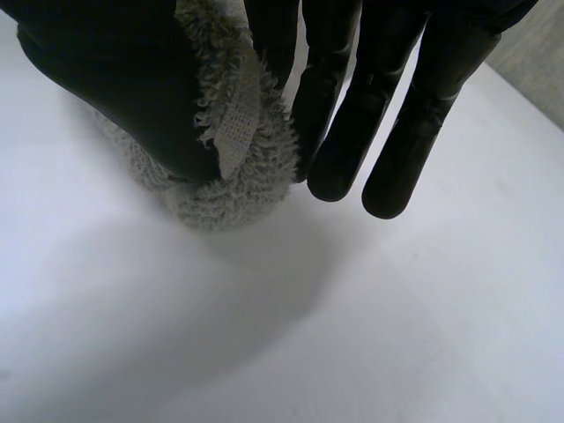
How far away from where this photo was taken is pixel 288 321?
6.88 inches

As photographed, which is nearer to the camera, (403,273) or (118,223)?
(118,223)

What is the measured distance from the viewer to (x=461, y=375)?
195mm

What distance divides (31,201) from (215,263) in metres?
0.09

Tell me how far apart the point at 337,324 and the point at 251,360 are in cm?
5.0

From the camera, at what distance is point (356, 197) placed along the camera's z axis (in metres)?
0.24

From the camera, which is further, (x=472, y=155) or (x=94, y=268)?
(x=472, y=155)

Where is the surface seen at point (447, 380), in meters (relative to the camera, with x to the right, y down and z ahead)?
(0.093, 0.095, 0.191)

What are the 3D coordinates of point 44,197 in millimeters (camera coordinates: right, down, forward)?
(-111, -5, 164)

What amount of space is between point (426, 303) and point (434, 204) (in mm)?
93

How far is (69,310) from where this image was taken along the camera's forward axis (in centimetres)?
14.3

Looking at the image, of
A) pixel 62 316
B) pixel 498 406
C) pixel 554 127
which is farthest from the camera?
pixel 554 127

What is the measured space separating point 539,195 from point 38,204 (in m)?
0.43

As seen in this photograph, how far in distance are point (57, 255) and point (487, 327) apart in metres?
0.25

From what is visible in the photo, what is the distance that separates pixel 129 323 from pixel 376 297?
13.3 centimetres

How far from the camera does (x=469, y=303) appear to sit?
227 millimetres

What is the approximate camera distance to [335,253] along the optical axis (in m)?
0.21

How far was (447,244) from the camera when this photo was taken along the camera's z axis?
25.1 centimetres

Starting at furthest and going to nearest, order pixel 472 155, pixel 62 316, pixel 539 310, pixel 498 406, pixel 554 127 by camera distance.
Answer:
1. pixel 554 127
2. pixel 472 155
3. pixel 539 310
4. pixel 498 406
5. pixel 62 316

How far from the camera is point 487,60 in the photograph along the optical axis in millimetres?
615

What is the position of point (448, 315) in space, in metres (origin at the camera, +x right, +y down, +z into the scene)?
(0.106, 0.067, 0.215)

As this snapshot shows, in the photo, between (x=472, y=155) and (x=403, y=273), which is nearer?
(x=403, y=273)

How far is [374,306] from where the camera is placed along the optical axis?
0.20 metres
